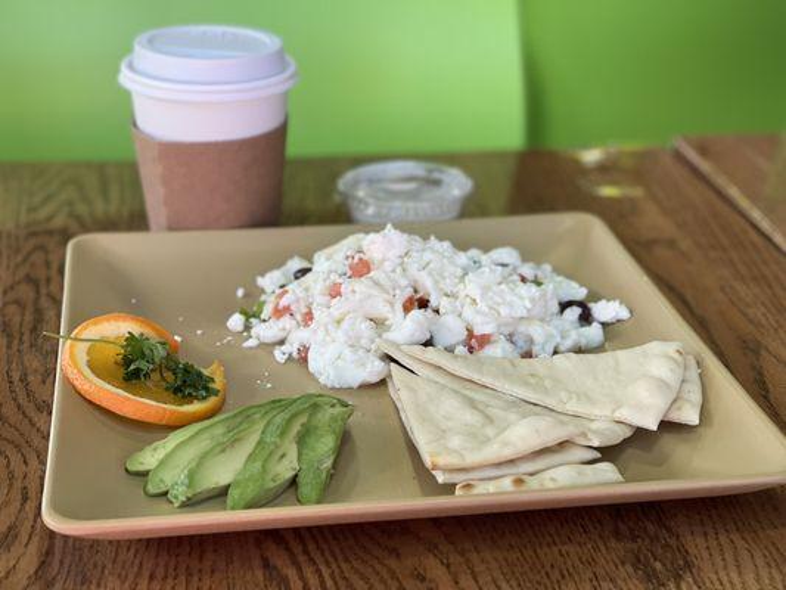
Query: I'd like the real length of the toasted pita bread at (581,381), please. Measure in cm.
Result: 11.9 centimeters
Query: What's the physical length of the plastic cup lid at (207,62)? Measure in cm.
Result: 8.9 centimeters
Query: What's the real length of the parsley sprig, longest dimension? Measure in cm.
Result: 7.8 centimeters
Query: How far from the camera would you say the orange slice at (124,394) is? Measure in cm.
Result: 60.5 centimeters
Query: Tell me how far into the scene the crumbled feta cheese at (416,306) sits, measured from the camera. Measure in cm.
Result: 68.1 centimeters
